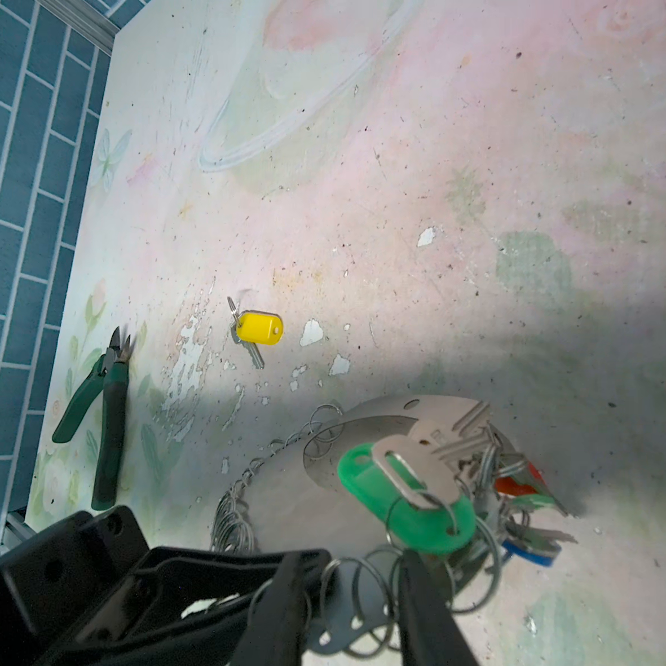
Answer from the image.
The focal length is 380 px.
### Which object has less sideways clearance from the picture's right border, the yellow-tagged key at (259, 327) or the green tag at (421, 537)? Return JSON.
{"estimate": "the green tag"}

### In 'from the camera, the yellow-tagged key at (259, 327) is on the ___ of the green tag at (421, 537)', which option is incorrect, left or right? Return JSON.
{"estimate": "right"}

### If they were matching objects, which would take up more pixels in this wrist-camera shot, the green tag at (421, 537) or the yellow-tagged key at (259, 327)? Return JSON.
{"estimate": "the green tag"}

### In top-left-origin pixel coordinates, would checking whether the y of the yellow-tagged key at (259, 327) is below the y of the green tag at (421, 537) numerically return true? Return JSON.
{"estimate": "yes"}

